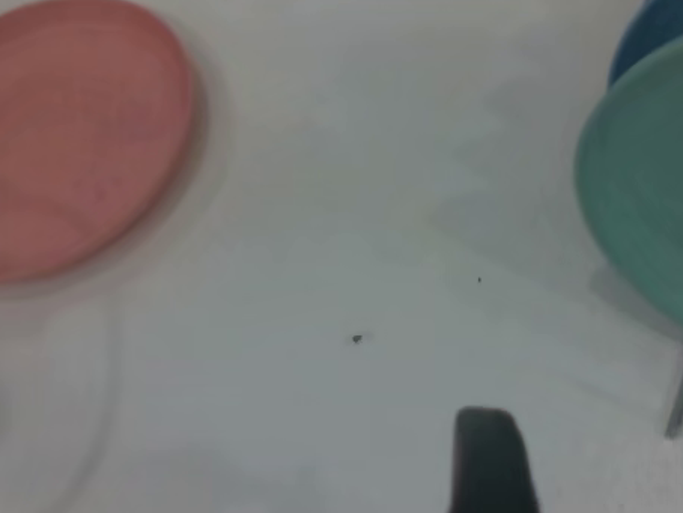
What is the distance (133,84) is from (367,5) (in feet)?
0.504

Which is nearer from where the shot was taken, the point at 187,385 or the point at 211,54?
the point at 187,385

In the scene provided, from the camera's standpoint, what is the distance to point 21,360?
49.1cm

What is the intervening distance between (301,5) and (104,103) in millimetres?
137

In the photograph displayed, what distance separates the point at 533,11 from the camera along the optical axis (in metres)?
0.524

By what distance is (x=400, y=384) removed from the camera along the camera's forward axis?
1.413 ft

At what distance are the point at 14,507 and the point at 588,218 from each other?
0.303 metres

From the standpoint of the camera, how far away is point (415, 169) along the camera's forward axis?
48.9 centimetres

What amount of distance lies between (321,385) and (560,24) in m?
0.244

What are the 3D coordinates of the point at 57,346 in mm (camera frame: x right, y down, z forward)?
(-151, 48, 489)

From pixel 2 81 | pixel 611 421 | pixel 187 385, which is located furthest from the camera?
pixel 2 81

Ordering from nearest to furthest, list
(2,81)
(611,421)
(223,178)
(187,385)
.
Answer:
(611,421), (187,385), (223,178), (2,81)

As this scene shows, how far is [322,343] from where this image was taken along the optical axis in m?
0.451

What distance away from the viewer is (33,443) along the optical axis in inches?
18.26

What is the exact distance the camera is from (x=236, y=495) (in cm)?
42.3

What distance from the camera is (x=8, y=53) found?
612 mm

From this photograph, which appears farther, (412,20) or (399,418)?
(412,20)

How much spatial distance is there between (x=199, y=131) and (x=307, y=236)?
0.108m

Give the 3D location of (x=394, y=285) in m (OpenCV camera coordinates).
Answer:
(0.027, 0.014, 0.457)

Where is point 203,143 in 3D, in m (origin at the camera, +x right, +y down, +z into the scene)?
(-0.081, -0.066, 0.536)

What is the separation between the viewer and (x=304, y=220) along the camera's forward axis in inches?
19.32

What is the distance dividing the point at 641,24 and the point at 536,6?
222 mm

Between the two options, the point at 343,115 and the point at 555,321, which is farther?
the point at 343,115
